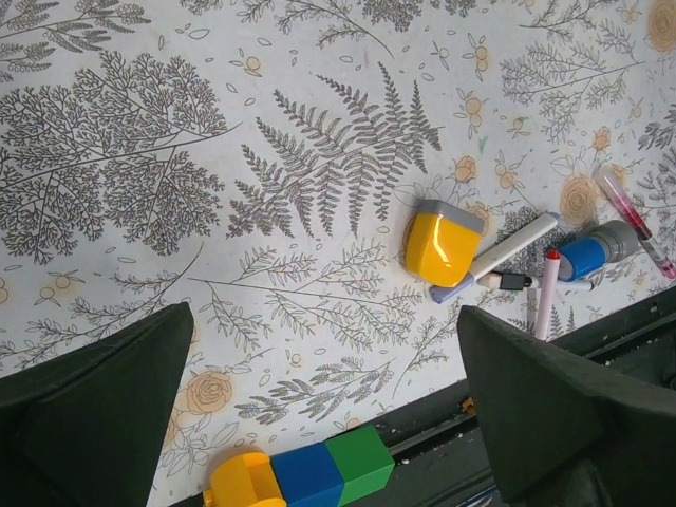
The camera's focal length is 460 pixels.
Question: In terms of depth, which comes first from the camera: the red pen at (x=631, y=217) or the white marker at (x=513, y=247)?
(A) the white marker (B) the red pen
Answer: (A) the white marker

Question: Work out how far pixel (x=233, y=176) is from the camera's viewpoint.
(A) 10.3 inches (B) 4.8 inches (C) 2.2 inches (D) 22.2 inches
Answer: (A) 10.3 inches

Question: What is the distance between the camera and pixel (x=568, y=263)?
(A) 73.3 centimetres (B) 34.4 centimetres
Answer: (B) 34.4 centimetres

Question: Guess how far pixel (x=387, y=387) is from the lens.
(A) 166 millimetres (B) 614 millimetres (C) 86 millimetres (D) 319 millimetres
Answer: (D) 319 millimetres

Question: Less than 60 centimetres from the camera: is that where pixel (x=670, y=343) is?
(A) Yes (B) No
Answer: (A) Yes

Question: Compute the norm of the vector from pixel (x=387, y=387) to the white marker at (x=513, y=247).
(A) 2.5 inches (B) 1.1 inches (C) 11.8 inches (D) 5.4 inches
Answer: (D) 5.4 inches

